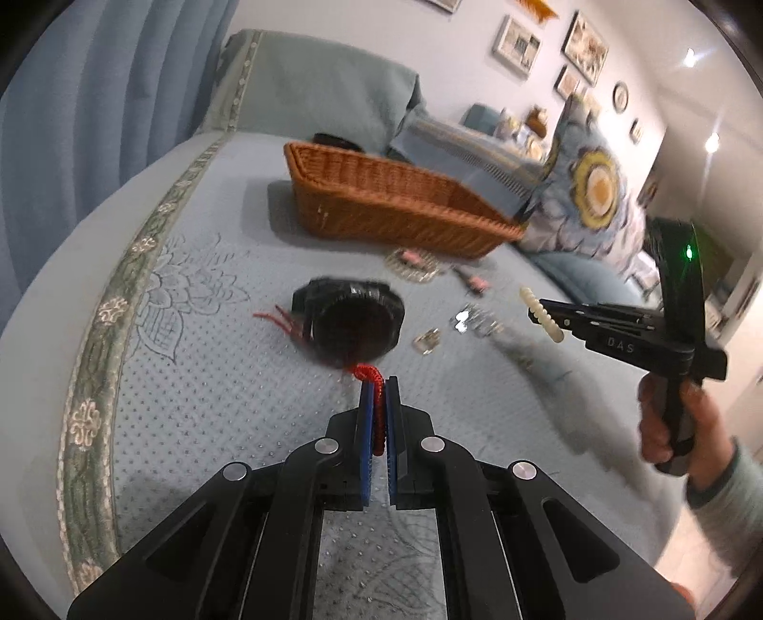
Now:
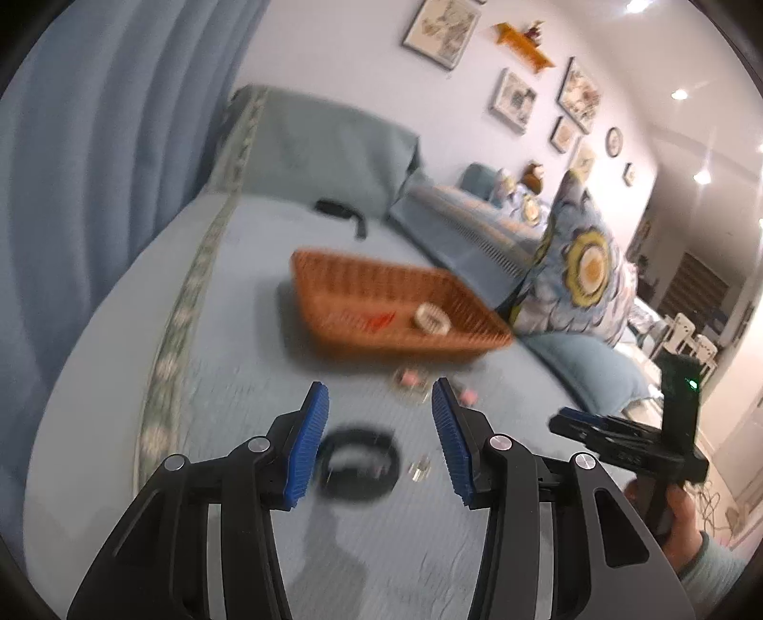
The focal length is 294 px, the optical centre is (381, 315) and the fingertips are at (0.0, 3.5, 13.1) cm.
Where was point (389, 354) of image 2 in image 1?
[387, 234]
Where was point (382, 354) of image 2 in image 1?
[380, 233]
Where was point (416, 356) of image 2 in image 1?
[417, 239]
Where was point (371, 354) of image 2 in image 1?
[367, 232]
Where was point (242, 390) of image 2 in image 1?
[221, 257]
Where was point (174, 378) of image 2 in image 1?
[148, 252]
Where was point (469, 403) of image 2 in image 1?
[477, 288]
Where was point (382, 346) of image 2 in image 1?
[380, 207]
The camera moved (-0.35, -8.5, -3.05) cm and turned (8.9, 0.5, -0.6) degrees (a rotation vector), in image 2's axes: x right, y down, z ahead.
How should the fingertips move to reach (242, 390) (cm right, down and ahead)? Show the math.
Match in image 1: (221, 257)
Lens distortion: too large to triangulate
Depth by eye ≈ 24.3 cm
Right of the camera ≈ -12.8 cm
Down from the camera ≈ 7.0 cm
From the fingertips = (right, down, depth) - fingertips = (-12.8, 7.0, 24.3) - (0.0, 3.5, 13.1) = (-12.8, 3.5, 11.2) cm
If I closed now, would that point be between the fingertips? no
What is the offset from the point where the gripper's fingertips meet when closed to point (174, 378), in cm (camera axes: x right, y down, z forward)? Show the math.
Match in image 1: (148, 252)
Lens distortion: too large to triangulate
Depth by eye ≈ 22.0 cm
Right of the camera ≈ -19.4 cm
Down from the camera ≈ 5.9 cm
From the fingertips = (right, down, depth) - fingertips = (-19.4, 5.9, 22.0) - (0.0, 3.5, 13.1) = (-19.4, 2.4, 8.9) cm
If I closed now, would that point be between the fingertips? no
